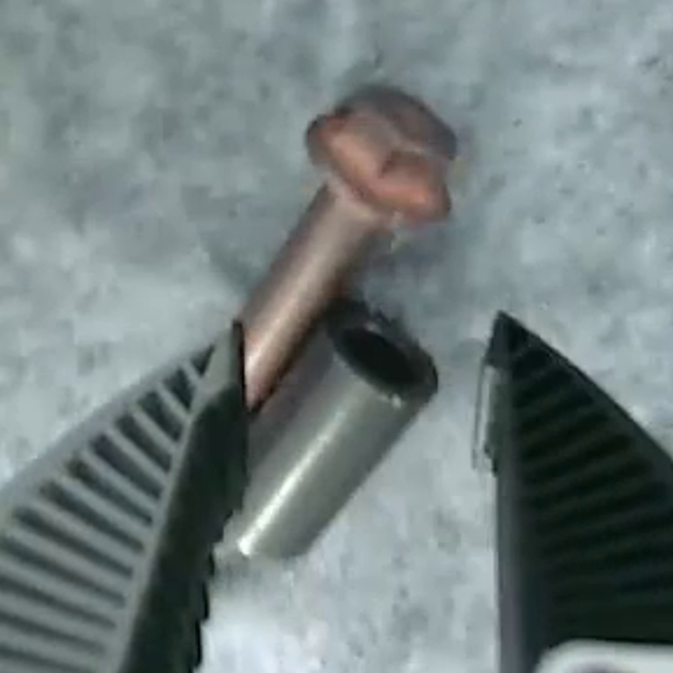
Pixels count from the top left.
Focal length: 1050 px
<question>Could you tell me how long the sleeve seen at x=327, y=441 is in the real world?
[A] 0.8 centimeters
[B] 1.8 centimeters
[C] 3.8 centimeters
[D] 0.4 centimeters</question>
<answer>[C] 3.8 centimeters</answer>
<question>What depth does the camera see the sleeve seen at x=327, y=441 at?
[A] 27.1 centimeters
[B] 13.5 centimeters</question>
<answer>[B] 13.5 centimeters</answer>
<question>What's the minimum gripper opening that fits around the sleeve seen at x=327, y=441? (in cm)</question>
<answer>1.6 centimeters</answer>
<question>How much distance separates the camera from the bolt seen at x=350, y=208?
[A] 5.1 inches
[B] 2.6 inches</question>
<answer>[A] 5.1 inches</answer>
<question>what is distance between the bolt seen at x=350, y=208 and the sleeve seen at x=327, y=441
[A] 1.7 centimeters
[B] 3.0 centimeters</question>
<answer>[B] 3.0 centimeters</answer>
